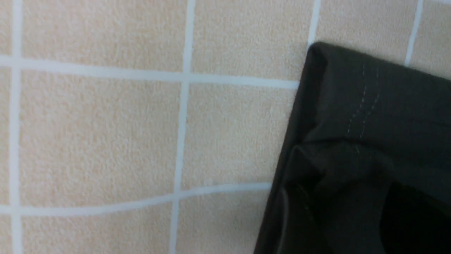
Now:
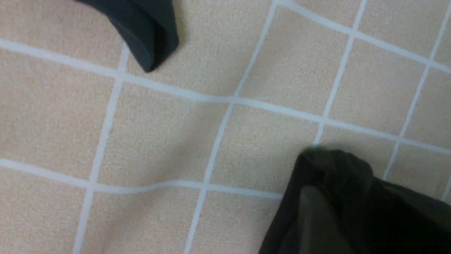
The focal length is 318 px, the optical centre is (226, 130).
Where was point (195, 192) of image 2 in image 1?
[171, 84]
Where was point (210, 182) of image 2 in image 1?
[190, 68]
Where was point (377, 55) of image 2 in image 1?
out of view
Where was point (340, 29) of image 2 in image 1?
out of view
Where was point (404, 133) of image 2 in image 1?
out of view
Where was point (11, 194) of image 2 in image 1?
out of view
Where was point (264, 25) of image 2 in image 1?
out of view
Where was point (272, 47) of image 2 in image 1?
out of view
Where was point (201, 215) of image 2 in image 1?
[185, 115]
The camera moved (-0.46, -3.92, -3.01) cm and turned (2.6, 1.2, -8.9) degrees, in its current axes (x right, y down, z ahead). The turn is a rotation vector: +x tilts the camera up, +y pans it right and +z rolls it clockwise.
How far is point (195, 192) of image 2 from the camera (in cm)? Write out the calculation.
In image 1: (171, 84)
Lens distortion: small
Without the rotation = (171, 84) rotated by (-2.6, -1.2, 8.9) degrees = (171, 90)
Shift in y = 90 − 192 = -102 px
Pixels from centre = 90 − 130 = -40 px
Depth = (focal length × move down − pixels from centre × move ahead) / shift = (318 × (-3.92) − (-40) × (-3.01)) / (-102) = (-1246.56 − 120.4) / (-102) = -1366.96 / (-102) = 13.4 cm
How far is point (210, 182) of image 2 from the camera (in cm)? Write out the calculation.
In image 1: (190, 68)
Lens distortion: small
Without the rotation = (190, 68) rotated by (-2.6, -1.2, 8.9) degrees = (192, 77)
Shift in y = 77 − 182 = -105 px
Pixels from centre = 77 − 130 = -53 px
Depth = (focal length × move down − pixels from centre × move ahead) / shift = (318 × (-3.92) − (-53) × (-3.01)) / (-105) = (-1246.56 − 159.53) / (-105) = -1406.09 / (-105) = 13.4 cm
